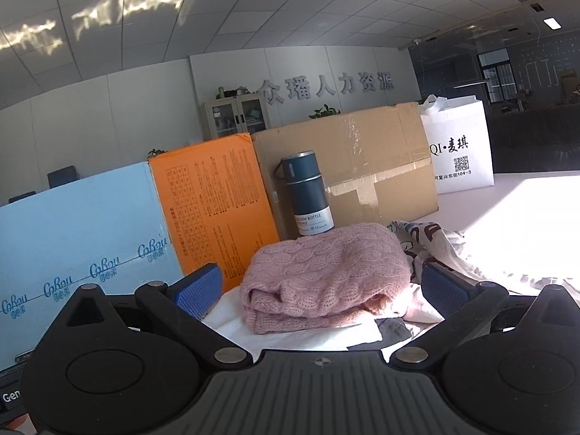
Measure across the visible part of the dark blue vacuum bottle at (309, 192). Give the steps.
True size: about 6.5 cm
Edges: (290, 198), (325, 188)
Apparent size = sqrt((325 - 290)^2 + (198 - 188)^2) = 36 px
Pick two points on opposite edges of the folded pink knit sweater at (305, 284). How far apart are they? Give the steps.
True size: about 20.7 cm
Edges: (240, 299), (408, 262)
Apparent size = sqrt((408 - 240)^2 + (299 - 262)^2) = 172 px
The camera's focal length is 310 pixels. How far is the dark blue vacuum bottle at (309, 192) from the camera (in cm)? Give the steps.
Depth = focal length * true size / apparent size = 310 * 6.5 / 36 = 56.0 cm
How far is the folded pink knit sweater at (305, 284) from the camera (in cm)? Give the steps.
Depth = focal length * true size / apparent size = 310 * 20.7 / 172 = 37.3 cm
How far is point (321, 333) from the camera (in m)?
0.321
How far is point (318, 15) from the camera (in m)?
3.699
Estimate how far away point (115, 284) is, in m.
0.386
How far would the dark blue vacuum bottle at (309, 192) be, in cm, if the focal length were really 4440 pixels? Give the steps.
Depth = focal length * true size / apparent size = 4440 * 6.5 / 36 = 801.7 cm
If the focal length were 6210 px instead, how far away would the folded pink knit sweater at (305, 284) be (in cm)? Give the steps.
Depth = focal length * true size / apparent size = 6210 * 20.7 / 172 = 747.4 cm
